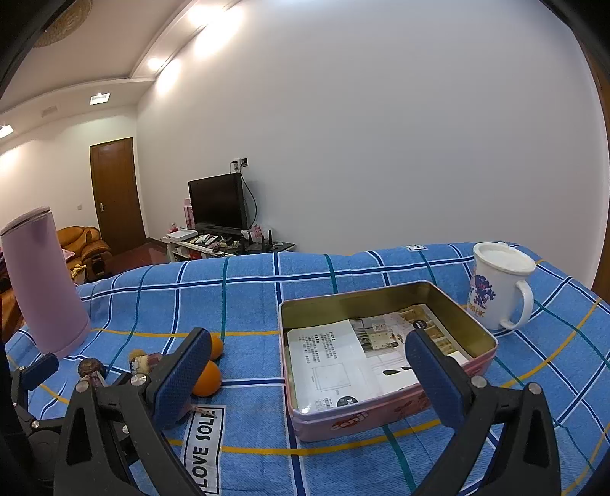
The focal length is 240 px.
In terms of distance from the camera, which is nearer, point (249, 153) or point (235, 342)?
point (235, 342)

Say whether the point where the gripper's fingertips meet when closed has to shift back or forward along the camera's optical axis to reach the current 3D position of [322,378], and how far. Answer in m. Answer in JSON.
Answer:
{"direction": "forward", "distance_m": 0.084}

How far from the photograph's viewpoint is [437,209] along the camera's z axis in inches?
41.05

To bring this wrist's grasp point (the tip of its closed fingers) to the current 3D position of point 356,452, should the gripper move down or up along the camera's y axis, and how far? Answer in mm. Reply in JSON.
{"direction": "down", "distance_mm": 111}

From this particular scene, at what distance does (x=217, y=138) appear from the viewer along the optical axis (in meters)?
1.78

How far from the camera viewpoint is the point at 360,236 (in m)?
1.36

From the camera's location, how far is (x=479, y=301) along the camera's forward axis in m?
0.25

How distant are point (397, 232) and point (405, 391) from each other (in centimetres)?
118.2

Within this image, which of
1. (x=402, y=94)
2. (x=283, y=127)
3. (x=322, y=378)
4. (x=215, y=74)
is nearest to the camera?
(x=322, y=378)

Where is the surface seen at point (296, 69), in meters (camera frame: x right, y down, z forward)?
(-0.073, -1.283, 1.163)

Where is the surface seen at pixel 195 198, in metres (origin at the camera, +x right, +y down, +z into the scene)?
(-1.062, -0.607, 1.993)

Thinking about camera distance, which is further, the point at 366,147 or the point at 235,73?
the point at 235,73

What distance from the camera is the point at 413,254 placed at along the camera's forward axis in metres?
0.35

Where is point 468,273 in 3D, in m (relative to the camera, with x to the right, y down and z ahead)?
(0.273, 0.018, 0.328)

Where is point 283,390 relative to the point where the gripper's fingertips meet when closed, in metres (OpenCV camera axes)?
(-0.025, 0.088, 0.075)

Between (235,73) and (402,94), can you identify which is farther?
(235,73)

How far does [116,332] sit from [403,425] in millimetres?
406

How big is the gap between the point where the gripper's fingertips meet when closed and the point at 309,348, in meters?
0.14

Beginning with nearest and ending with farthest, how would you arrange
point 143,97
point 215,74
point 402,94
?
point 402,94, point 215,74, point 143,97

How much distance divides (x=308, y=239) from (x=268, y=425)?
1448 millimetres

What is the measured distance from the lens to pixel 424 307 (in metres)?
0.29

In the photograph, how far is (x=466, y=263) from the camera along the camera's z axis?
13.29 inches

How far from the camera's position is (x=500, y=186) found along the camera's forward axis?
0.80 meters

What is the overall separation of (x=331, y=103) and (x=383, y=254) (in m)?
1.22

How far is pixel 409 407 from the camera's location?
151mm

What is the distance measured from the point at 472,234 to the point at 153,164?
3.85 meters

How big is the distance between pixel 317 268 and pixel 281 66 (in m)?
1.65
